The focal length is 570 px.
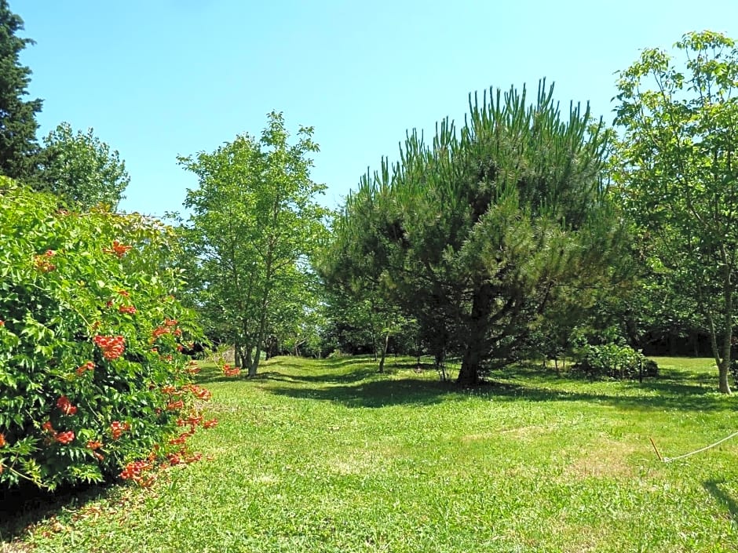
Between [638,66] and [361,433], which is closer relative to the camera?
[361,433]

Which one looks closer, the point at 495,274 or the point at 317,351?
the point at 495,274

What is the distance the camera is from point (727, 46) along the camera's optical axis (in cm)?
1305

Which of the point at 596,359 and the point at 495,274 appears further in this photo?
the point at 596,359

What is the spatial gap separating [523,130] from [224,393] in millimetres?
10032

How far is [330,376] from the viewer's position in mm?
23016

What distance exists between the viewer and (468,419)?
33.2 ft

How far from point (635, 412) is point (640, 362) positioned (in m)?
9.05

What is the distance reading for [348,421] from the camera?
34.4 feet

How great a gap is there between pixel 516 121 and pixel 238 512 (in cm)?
1228

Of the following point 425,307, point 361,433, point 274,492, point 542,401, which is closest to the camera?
point 274,492

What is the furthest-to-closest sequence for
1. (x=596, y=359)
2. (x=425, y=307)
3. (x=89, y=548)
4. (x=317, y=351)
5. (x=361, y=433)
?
1. (x=317, y=351)
2. (x=596, y=359)
3. (x=425, y=307)
4. (x=361, y=433)
5. (x=89, y=548)

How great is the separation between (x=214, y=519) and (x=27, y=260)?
250cm

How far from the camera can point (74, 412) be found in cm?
427

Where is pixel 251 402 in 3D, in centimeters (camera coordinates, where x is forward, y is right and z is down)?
(1252, -259, 277)

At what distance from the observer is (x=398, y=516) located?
15.8 feet

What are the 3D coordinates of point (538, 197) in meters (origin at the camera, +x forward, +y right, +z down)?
(14.13, 4.22, -1.98)

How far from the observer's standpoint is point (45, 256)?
4.18m

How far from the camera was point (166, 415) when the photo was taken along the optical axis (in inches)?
230

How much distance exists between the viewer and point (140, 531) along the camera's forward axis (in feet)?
14.6

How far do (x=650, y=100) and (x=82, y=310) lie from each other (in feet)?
45.8

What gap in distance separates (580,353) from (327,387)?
7.70 m

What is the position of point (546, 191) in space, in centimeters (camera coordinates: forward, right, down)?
(1419, 443, -214)
